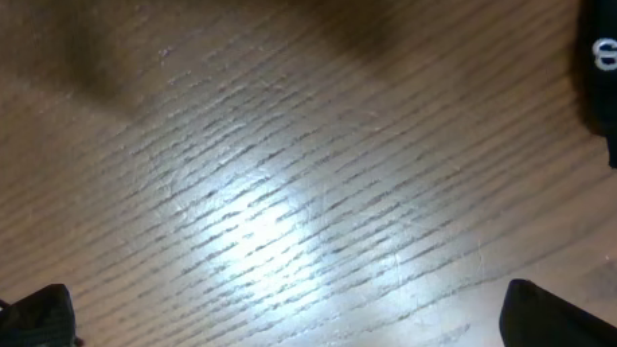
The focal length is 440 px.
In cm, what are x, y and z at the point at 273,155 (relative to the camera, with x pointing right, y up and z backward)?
(-1.1, 0.6, -13.7)

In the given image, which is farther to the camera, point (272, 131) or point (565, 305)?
point (272, 131)

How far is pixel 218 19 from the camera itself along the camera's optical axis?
0.390 ft

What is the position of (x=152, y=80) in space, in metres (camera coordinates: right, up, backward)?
(-0.046, 0.027, -0.124)

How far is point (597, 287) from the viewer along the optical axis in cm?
16.9

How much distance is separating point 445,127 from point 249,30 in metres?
0.067

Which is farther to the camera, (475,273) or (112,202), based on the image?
(475,273)

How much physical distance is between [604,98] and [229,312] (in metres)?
0.141

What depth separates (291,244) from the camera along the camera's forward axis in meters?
0.151

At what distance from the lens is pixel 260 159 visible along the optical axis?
0.137 metres

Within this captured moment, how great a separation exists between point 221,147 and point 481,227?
9.3 cm

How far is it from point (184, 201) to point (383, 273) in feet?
0.245

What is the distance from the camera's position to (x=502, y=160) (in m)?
0.144

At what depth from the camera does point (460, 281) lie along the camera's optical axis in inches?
6.43

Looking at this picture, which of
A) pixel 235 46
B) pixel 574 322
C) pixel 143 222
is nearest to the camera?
pixel 574 322

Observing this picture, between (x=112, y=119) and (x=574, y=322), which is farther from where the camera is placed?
(x=112, y=119)

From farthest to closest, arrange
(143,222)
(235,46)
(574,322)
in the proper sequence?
(143,222), (235,46), (574,322)

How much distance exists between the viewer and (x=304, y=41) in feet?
0.404

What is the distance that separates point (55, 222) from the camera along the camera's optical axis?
0.464ft

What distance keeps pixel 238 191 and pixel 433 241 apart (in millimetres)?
70

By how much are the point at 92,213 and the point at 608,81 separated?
6.45 inches

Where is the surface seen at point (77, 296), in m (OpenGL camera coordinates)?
(-0.084, -0.045, -0.155)

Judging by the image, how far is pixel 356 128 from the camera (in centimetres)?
13.5
